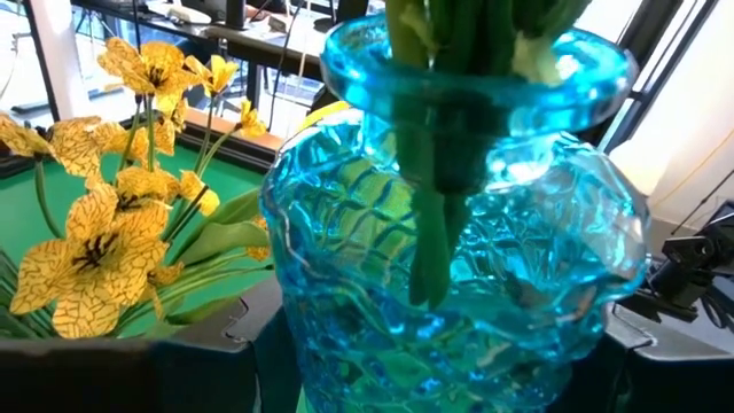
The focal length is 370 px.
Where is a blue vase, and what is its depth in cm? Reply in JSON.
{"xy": [475, 355], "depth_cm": 6.0}
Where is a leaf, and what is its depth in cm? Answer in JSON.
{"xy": [220, 239], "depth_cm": 18.5}
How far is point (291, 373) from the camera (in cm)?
8.0
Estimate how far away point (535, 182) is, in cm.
6.2
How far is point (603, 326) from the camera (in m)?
0.06
